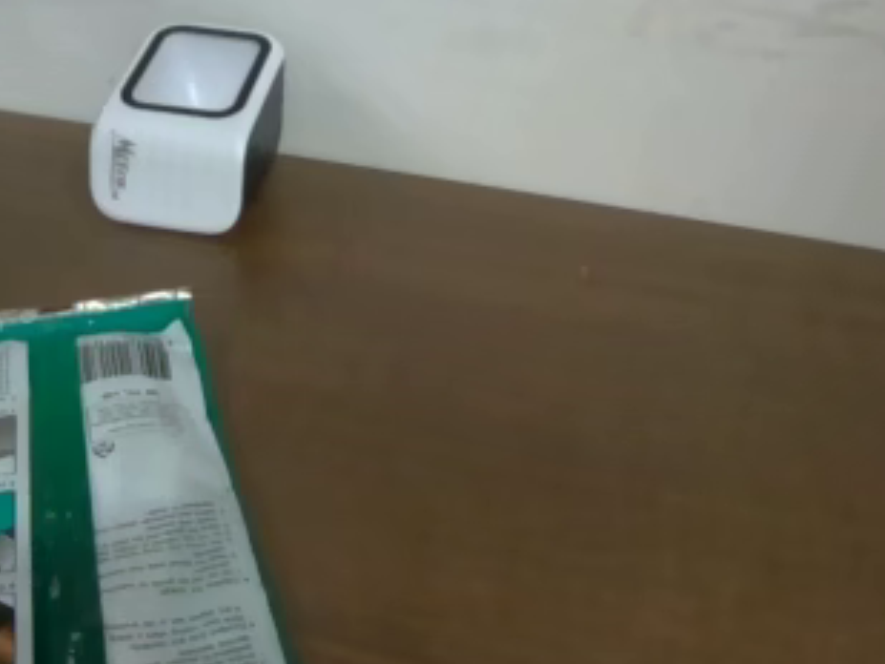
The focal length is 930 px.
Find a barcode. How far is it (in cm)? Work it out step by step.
Position in the image: (115, 359)
Opposite edges: (82, 361), (167, 358)
Size in pixels = √((167 − 82)² + (361 − 358)²) = 85 px
Physical size ≈ 3.6 cm
Depth = focal length × physical size ÷ size in pixels = 930 × 3.6 ÷ 85 = 39.4 cm
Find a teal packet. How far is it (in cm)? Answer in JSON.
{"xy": [38, 459], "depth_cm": 33.9}
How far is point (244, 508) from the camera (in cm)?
34.8
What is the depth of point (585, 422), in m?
0.414
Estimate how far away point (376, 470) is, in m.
0.375
